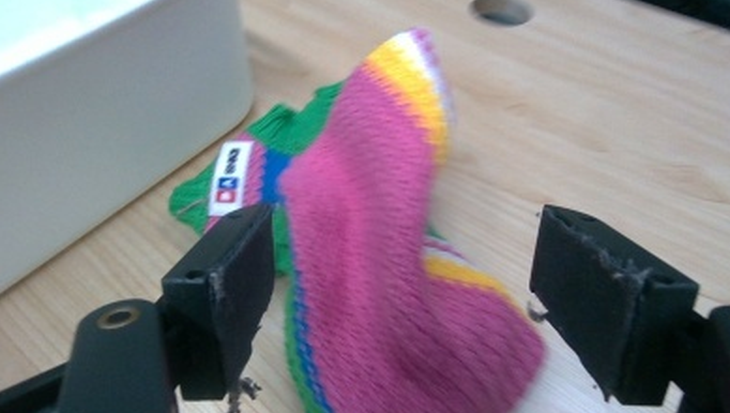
Measured in 3D, the distance from the spot at <704, 209> to the spot at <66, 160> is 32 centimeters.
Measured in 3D, the distance from the spot at <470, 335> to the spot at <633, 92> is 24 centimeters.
Measured in 3D, the distance from the spot at <398, 383> to the spot at <218, 239> is 8 centimeters.
The depth of the spot at <218, 239> is 8 centimeters.
The range from the camera to the spot at <704, 209> is 23 centimeters.
The spot at <398, 383> lies at roughly 13 centimeters from the camera.
The estimated depth of the spot at <633, 92> from the camera is 28 centimeters.
From where the picture was taken, the spot at <66, 160> is about 17 centimeters away.
